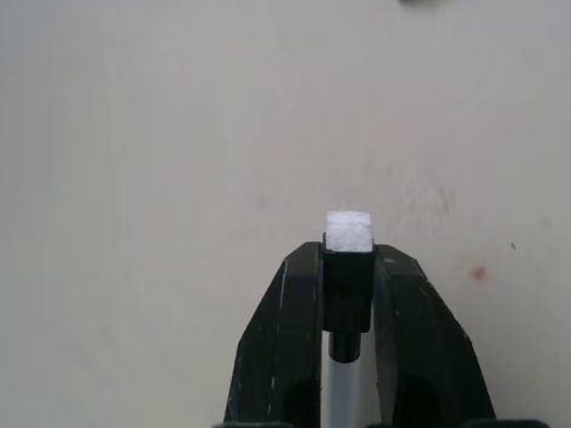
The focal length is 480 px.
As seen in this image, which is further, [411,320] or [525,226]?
[525,226]

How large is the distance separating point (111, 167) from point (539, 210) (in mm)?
171

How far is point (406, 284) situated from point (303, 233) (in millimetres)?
91

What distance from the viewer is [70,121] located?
19.3cm

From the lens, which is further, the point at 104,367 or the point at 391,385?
the point at 104,367

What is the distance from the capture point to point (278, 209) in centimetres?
18.9

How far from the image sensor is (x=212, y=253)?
186 mm

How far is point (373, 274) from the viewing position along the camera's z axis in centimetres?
11.5

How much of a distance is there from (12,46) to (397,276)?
0.607ft

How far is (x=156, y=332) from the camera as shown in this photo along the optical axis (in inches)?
7.15

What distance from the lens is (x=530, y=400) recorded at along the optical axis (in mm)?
178

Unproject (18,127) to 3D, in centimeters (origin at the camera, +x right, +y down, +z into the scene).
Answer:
(-10.6, -3.5, 19.3)

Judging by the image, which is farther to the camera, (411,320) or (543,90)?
(543,90)

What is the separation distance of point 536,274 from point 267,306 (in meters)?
0.136

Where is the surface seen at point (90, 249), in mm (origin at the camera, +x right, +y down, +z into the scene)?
(-75, 14, 186)

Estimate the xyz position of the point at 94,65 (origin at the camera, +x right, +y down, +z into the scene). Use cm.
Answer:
(-7.8, -6.1, 19.7)

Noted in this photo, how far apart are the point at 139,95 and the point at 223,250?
0.072 meters

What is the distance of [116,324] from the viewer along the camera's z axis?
0.597ft

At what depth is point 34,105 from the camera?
194 mm

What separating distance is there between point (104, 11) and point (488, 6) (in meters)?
0.162

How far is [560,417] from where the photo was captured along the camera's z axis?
0.177m
